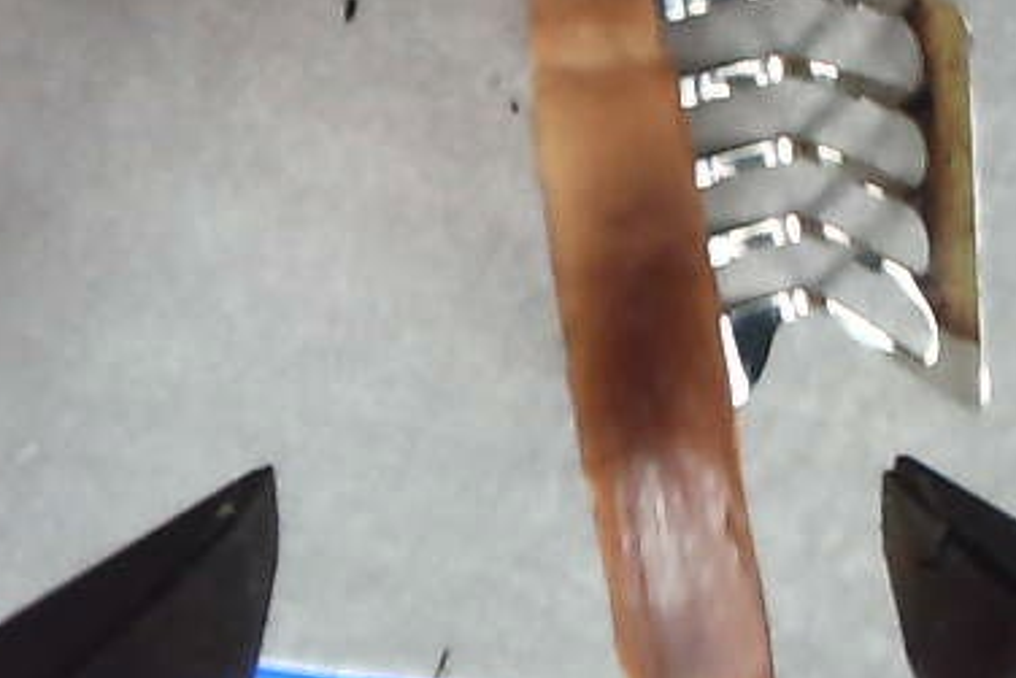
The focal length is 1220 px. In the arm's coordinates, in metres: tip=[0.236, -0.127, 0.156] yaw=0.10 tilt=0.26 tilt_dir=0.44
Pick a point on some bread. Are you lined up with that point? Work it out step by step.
Bread: pixel (644, 333)
Spot straight below the gripper: (416, 213)
Gap right in the image: about 0.010 m
Gap up in the image: about 0.018 m, ignoring height (the point only appears below the landing spot because of the viewpoint)
Image right, in the arm's axes = (cos(yaw), sin(yaw)) = (cos(0.10), sin(0.10)) = (0.995, 0.100)
Image up, in the arm's axes = (-sin(yaw), cos(yaw)) = (-0.100, 0.995)
Move = gap right * image right + gap up * image up = 0.010 * (0.995, 0.100) + 0.018 * (-0.100, 0.995) = (0.008, 0.019) m
Target = tip + move = (0.236, -0.127) + (0.008, 0.019) = (0.244, -0.108) m
Distance to move = sqrt(0.008^2 + 0.019^2) = 0.021 m
Lined up (within 0.02 m)? 0.021 >= 0.02, so no
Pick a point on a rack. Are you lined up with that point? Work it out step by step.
Rack: pixel (949, 179)
Spot straight below the gripper: (416, 213)
Gap right in the image: about 0.099 m
Gap up in the image: about 0.012 m
Image right, in the arm's axes = (cos(yaw), sin(yaw)) = (cos(0.10), sin(0.10)) = (0.995, 0.100)
Image up, in the arm's axes = (-sin(yaw), cos(yaw)) = (-0.100, 0.995)
Move = gap right * image right + gap up * image up = 0.099 * (0.995, 0.100) + 0.012 * (-0.100, 0.995) = (0.097, 0.022) m
Target = tip + move = (0.236, -0.127) + (0.097, 0.022) = (0.333, -0.105) m
Distance to move = sqrt(0.097^2 + 0.022^2) = 0.099 m
Lined up (within 0.02 m)? 0.099 >= 0.02, so no
